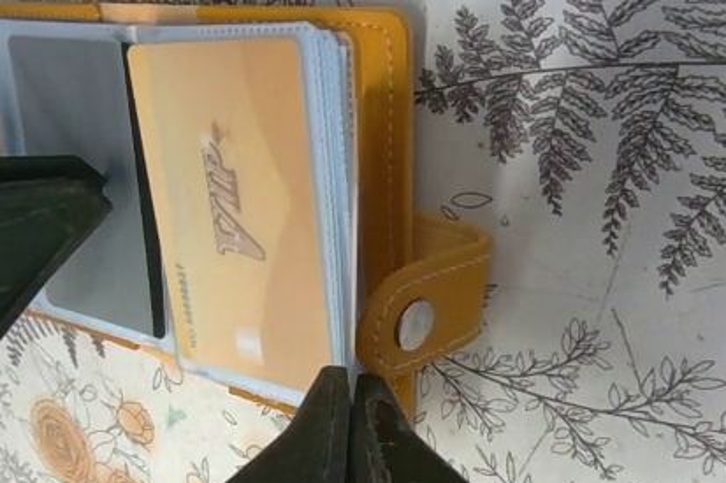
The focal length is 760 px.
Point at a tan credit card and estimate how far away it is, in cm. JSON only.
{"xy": [218, 88], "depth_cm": 17.5}
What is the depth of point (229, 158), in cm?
18.0
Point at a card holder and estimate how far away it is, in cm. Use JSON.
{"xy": [421, 329], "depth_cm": 14.9}
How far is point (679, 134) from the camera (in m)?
0.131
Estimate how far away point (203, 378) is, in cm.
23.2
